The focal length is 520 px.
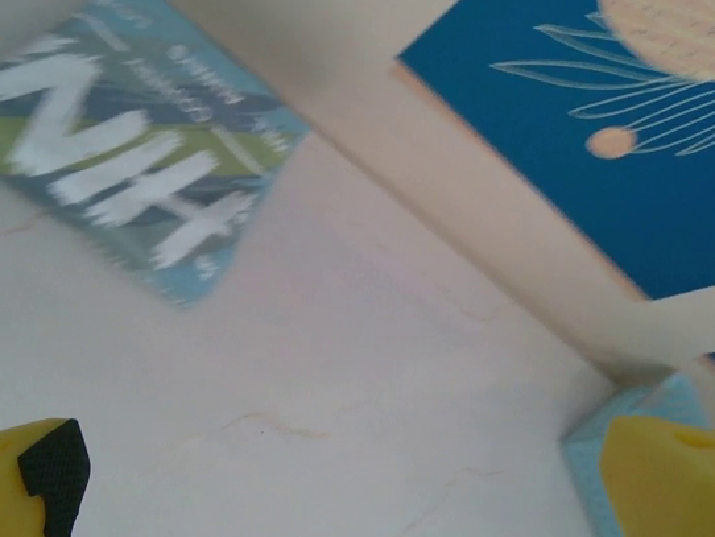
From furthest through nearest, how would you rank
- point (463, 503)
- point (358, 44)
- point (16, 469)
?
point (463, 503), point (358, 44), point (16, 469)

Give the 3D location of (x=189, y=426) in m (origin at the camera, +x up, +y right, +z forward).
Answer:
(-0.115, -0.122, 0.374)

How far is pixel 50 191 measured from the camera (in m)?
0.332

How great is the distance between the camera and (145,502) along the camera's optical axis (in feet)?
1.122

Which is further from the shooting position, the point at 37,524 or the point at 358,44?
the point at 358,44

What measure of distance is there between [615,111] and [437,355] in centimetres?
28.5

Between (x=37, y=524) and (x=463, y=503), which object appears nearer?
(x=37, y=524)

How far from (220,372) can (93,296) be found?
0.110 m

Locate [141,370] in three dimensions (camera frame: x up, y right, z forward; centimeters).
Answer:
(-7.3, -15.4, 36.6)

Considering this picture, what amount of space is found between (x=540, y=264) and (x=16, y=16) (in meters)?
0.569

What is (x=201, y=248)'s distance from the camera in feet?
1.262

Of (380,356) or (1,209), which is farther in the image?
(380,356)

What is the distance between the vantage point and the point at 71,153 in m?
0.340

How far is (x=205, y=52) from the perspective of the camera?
42.9 centimetres

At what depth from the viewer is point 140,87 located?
0.391 meters

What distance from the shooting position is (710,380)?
70.5 cm

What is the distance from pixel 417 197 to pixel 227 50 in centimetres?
25.3

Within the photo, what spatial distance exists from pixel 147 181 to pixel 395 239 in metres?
0.278

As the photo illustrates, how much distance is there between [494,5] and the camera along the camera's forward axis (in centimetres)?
39.9

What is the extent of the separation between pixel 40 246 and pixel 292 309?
0.669 feet

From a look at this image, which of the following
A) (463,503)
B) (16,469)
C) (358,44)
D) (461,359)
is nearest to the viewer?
(16,469)

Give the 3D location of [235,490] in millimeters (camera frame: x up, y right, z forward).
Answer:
(-163, -90, 381)

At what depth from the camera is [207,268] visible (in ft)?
1.253
